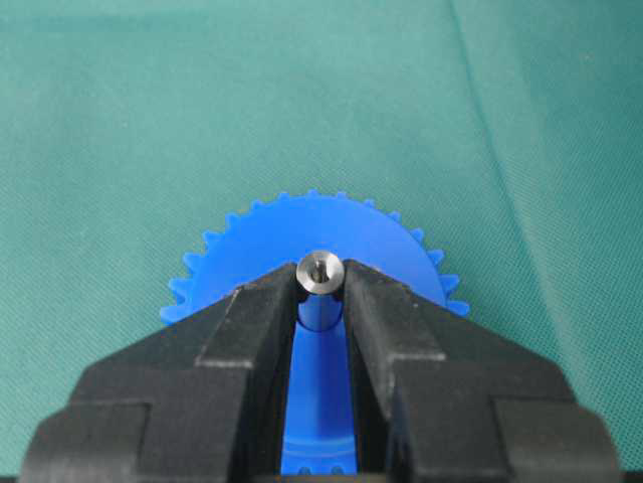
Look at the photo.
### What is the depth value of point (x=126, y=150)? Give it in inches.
Approximately 9.8 inches.

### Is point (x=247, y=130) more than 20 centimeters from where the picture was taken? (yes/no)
yes

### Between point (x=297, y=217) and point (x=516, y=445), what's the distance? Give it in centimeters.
11.8 centimeters

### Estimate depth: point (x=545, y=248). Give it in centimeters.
I'd estimate 23.6 centimeters.

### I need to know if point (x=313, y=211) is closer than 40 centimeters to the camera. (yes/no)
yes

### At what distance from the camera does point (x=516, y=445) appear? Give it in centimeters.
7.3 centimeters from the camera.

